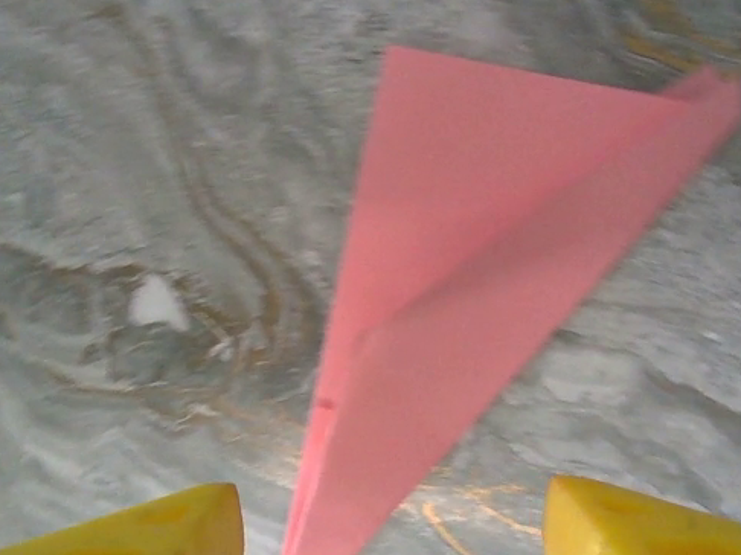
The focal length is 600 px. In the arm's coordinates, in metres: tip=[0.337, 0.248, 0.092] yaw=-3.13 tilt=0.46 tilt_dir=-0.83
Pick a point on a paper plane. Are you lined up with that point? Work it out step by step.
Paper plane: at (477, 330)
Where the gripper would land: (478, 384)
Gap right in the image ≈ 0.000 m
Gap up in the image ≈ 0.015 m
Image right, in the arm's axes = (cos(yaw), sin(yaw)) = (cos(-3.13), sin(-3.13)) = (-1.000, -0.012)
Image up, in the arm's axes = (-sin(yaw), cos(yaw)) = (0.012, -1.000)
Move = gap right * image right + gap up * image up = 0.000 * (-1.000, -0.012) + 0.015 * (0.012, -1.000) = (0.000, -0.015) m
Target = tip + move = (0.337, 0.248) + (0.000, -0.015) = (0.337, 0.233) m
Distance to move = sqrt(0.000^2 + (-0.015)^2) = 0.015 m
Lined up (within 0.02 m)? 0.015 < 0.02, so yes
